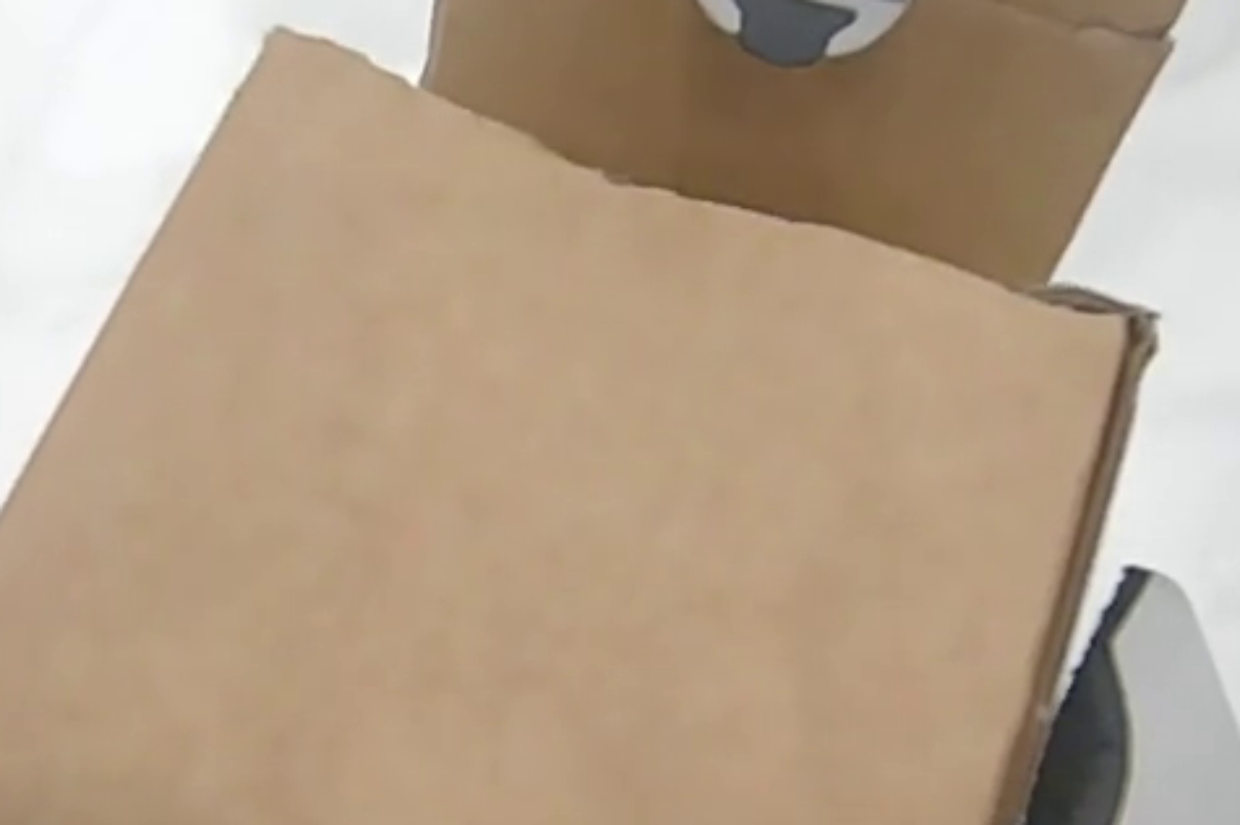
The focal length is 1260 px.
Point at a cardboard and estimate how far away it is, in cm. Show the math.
Location: (505, 640)
Edge pixels: (37, 451), (1014, 812)
Size in the image = sqrt((1014 - 37)^2 + (812 - 451)^2) = 1042 px
True size: about 8.4 cm
Depth = focal length * true size / size in the image = 1260 * 8.4 / 1042 = 10.2 cm
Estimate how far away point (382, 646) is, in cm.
9.6
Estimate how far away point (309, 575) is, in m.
0.099
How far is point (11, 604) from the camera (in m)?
0.099
